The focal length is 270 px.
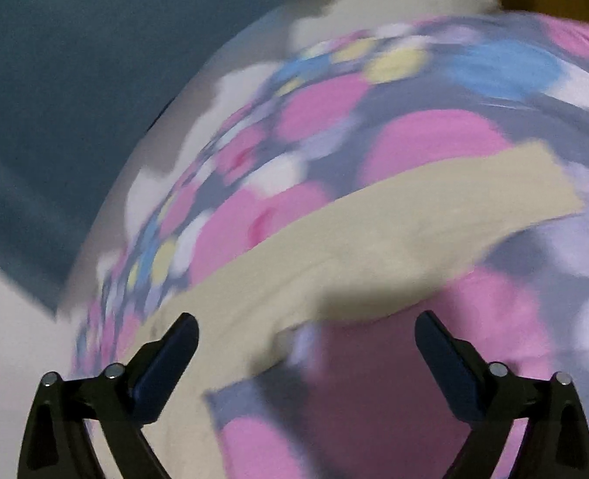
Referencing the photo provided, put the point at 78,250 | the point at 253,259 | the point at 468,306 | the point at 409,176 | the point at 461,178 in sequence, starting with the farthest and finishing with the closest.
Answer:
the point at 78,250 → the point at 253,259 → the point at 409,176 → the point at 461,178 → the point at 468,306

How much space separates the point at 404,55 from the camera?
0.980 feet

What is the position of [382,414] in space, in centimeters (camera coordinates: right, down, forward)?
(5.0, 10.3, 12.6)

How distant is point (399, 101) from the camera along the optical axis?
256mm

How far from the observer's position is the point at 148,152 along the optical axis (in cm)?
68.3

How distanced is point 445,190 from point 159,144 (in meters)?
0.767

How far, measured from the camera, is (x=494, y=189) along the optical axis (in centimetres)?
14.4

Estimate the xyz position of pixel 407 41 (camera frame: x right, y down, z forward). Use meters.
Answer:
(0.177, -0.320, 0.316)

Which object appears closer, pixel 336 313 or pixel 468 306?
pixel 468 306

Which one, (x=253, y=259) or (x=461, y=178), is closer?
(x=461, y=178)

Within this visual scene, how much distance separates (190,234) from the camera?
45.4 cm

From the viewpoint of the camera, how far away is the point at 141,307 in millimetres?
470

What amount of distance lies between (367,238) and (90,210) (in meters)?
0.735

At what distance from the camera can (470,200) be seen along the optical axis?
155 millimetres

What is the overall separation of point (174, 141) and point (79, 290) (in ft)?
2.109

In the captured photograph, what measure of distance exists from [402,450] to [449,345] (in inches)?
3.43

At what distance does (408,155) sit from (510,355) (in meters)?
0.181

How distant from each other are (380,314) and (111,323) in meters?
0.699

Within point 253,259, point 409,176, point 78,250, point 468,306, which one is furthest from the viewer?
point 78,250

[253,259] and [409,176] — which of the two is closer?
[409,176]

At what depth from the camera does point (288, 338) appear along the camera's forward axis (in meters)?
0.204

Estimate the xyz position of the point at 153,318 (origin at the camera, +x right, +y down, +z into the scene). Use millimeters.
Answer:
(-242, 133, 398)

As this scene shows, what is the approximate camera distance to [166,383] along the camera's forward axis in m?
0.074
